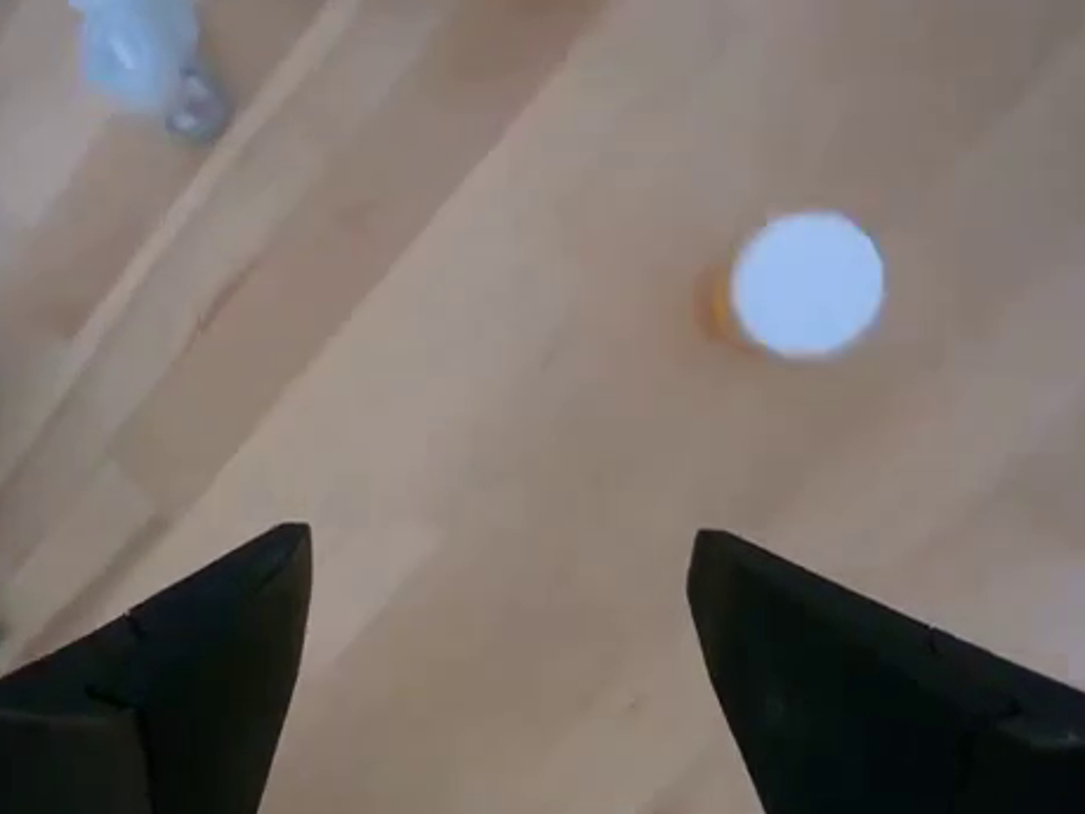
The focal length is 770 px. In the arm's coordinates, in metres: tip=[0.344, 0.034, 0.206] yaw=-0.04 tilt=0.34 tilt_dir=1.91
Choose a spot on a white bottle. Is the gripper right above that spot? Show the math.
White bottle: pixel (140, 34)
Where the gripper would land: (527, 458)
Gap right in the picture ≈ -0.138 m
Gap up in the picture ≈ 0.160 m
Picture right, in the arm's axes = (cos(yaw), sin(yaw)) = (cos(-0.04), sin(-0.04)) = (0.999, -0.040)
Picture up, in the arm's axes = (-sin(yaw), cos(yaw)) = (0.040, 0.999)
Move = gap right * picture right + gap up * picture up = -0.138 * (0.999, -0.040) + 0.160 * (0.040, 0.999) = (-0.131, 0.165) m
New position = tip + move = (0.344, 0.034) + (-0.131, 0.165) = (0.213, 0.199) m
Length of the move = sqrt((-0.131)^2 + 0.165^2) = 0.211 m
Lined up (within 0.02 m)? 0.211 >= 0.02, so no
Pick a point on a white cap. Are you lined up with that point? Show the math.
White cap: pixel (807, 272)
Where the gripper would land: (527, 458)
Gap right in the picture ≈ 0.088 m
Gap up in the picture ≈ 0.063 m
Picture right, in the arm's axes = (cos(yaw), sin(yaw)) = (cos(-0.04), sin(-0.04)) = (0.999, -0.040)
Picture up, in the arm's axes = (-sin(yaw), cos(yaw)) = (0.040, 0.999)
Move = gap right * picture right + gap up * picture up = 0.088 * (0.999, -0.040) + 0.063 * (0.040, 0.999) = (0.090, 0.059) m
New position = tip + move = (0.344, 0.034) + (0.090, 0.059) = (0.434, 0.093) m
Length of the move = sqrt(0.090^2 + 0.059^2) = 0.108 m
Lined up (within 0.02 m)? 0.108 >= 0.02, so no
